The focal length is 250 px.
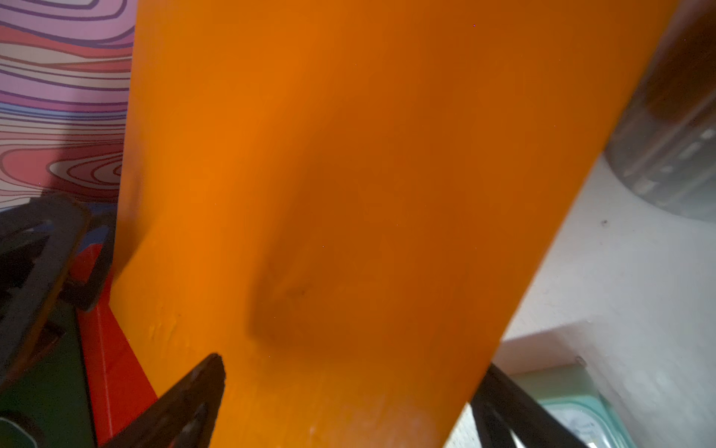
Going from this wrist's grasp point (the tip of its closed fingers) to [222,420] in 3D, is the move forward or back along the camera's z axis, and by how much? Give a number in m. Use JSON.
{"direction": "forward", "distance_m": 0.033}

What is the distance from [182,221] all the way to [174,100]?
65 millimetres

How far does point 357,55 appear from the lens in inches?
3.36

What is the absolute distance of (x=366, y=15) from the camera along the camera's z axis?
0.272 feet

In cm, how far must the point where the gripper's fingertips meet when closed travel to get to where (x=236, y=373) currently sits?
6.4

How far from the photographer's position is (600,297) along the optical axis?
0.13 meters

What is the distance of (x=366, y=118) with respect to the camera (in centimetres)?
8.4

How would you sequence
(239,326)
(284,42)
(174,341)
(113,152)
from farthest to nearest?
1. (113,152)
2. (174,341)
3. (239,326)
4. (284,42)

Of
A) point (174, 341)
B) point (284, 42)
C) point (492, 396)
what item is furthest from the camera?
point (174, 341)

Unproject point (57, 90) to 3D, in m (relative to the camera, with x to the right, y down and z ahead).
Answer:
(-0.398, -0.171, 0.344)

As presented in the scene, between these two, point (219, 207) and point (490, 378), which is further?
point (219, 207)

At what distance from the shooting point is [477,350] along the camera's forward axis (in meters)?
0.07

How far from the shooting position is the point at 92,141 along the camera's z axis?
16.50 inches

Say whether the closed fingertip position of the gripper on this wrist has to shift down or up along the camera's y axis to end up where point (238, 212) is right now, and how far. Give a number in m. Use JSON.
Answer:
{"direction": "up", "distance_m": 0.056}

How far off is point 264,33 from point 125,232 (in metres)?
0.18

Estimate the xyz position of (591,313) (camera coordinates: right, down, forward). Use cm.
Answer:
(13.3, 4.6, 13.7)

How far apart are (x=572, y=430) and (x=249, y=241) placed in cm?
18.3

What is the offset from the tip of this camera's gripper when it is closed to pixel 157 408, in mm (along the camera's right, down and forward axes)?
(-53, -3, -26)

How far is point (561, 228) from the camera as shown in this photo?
0.467 feet

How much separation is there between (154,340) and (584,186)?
0.28 m

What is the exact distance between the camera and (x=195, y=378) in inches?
3.17

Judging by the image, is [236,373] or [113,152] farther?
[113,152]

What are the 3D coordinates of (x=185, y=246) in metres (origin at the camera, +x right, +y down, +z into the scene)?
(-0.093, 0.012, 0.144)

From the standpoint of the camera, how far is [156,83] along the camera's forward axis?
155 mm

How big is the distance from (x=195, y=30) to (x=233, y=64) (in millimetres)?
40

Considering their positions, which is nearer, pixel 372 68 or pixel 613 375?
pixel 372 68

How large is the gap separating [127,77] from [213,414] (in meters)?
0.47
